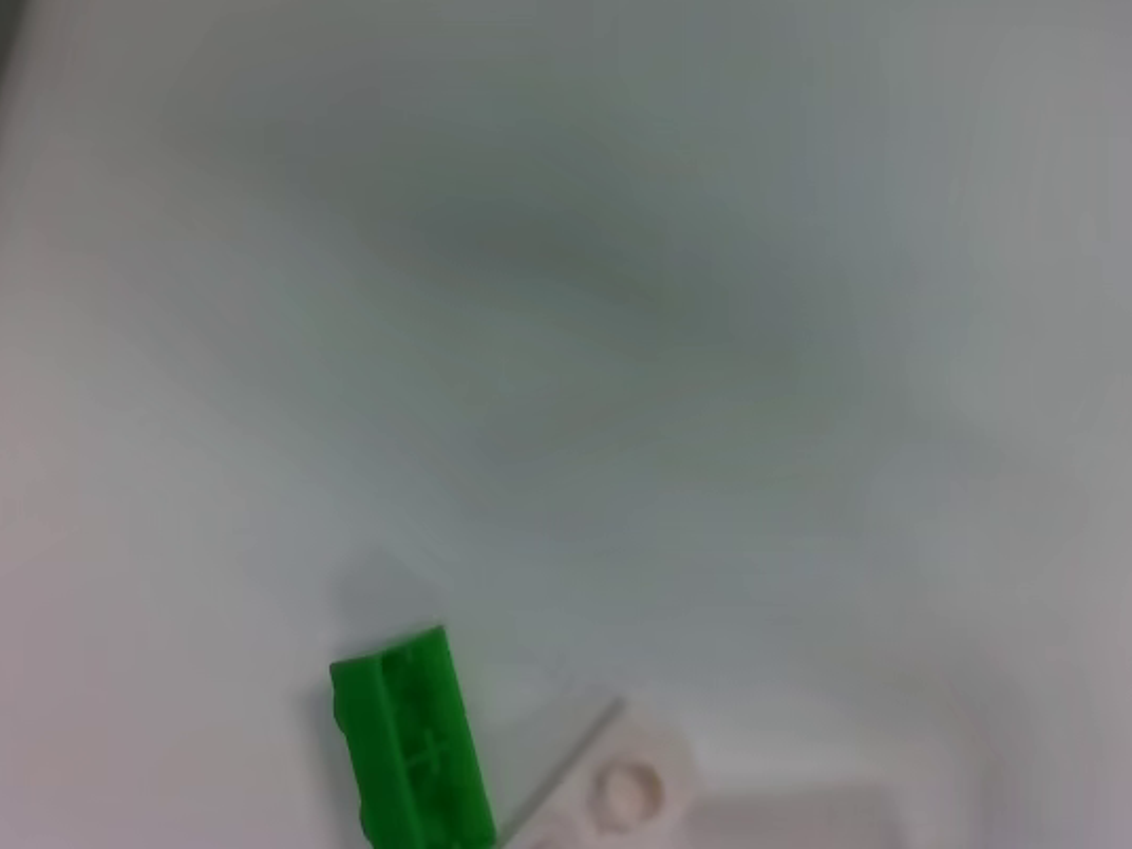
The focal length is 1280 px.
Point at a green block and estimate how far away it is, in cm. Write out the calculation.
Position in the image: (412, 742)
Opposite edges: (351, 763), (472, 733)
Span in pixels = sqrt((472 - 351)^2 + (763 - 733)^2) = 125 px
Real span: about 1.8 cm
Distance = focal length * real span / span in pixels = 1280 * 1.8 / 125 = 18.4 cm
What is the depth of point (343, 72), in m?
0.202
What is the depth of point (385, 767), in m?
0.177
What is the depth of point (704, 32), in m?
0.202
